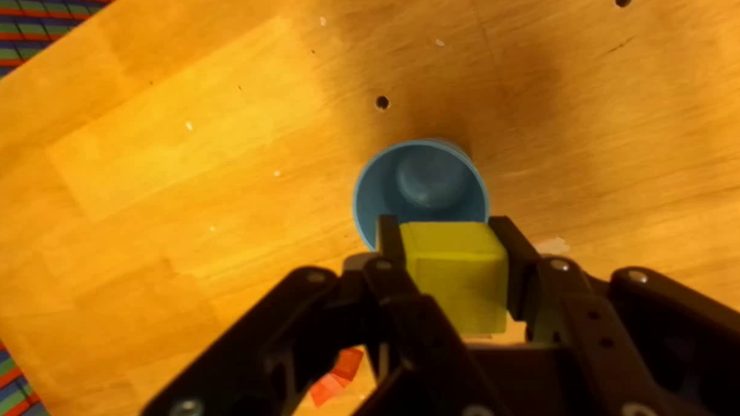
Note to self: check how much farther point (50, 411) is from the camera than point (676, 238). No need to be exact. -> 25 cm
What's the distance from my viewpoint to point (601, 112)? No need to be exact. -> 29 cm
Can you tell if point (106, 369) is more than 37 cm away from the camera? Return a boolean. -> true
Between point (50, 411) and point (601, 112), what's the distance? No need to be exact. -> 68 cm
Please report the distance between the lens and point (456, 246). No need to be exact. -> 15 cm
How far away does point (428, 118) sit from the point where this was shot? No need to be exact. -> 32 cm
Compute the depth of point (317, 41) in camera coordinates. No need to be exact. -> 33 cm
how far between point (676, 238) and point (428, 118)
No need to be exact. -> 19 cm
